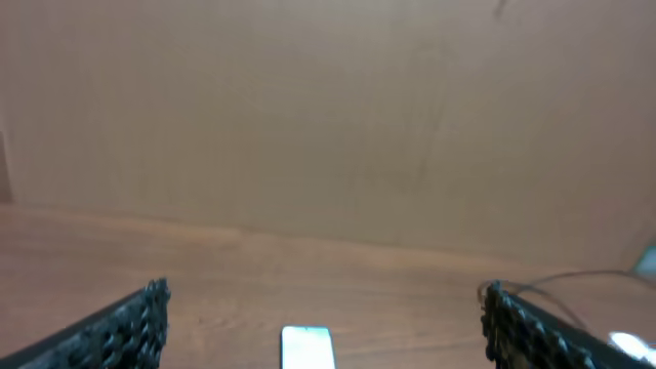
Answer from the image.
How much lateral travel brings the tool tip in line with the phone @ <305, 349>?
Left: 1.3 in
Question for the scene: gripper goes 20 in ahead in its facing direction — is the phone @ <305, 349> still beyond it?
No
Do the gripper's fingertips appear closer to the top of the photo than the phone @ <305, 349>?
Yes
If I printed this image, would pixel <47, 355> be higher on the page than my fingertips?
No
